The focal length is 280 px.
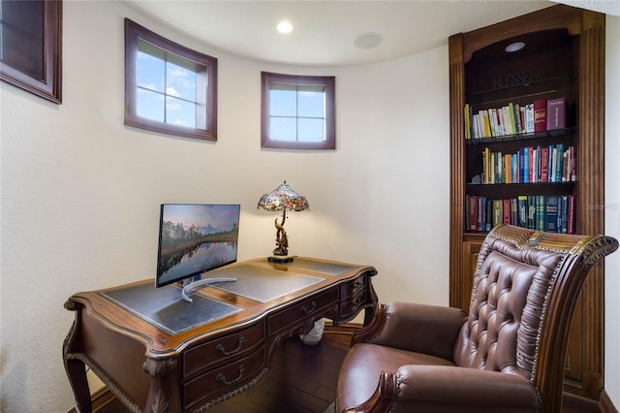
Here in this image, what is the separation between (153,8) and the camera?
1808 millimetres

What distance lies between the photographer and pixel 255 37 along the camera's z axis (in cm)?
213

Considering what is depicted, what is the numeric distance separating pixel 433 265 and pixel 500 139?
1.11m

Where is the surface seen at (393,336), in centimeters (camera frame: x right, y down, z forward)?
(43, 66, 143)

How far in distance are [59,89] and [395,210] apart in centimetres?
236

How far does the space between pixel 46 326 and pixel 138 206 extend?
0.75 metres

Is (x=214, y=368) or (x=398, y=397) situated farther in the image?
(x=214, y=368)

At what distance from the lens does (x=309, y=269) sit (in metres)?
2.01

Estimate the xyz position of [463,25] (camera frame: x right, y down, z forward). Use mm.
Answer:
(1124, -1322, 2053)

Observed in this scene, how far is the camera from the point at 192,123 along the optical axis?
2236mm

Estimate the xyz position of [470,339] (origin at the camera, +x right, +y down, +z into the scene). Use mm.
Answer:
(736, 611, 1287)

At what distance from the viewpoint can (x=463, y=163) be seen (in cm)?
216

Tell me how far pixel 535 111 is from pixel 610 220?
2.85 feet

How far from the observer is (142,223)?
1.84 meters

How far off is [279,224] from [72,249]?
134 centimetres

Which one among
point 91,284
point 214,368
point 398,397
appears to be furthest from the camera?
point 91,284

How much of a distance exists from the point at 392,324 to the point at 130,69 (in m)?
2.17

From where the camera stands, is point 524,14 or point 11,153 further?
point 524,14

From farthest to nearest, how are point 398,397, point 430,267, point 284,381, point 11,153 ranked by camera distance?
1. point 430,267
2. point 284,381
3. point 11,153
4. point 398,397

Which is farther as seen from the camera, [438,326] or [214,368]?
[438,326]

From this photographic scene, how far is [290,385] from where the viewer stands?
72.7 inches

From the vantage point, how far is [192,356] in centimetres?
96

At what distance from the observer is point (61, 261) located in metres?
1.44
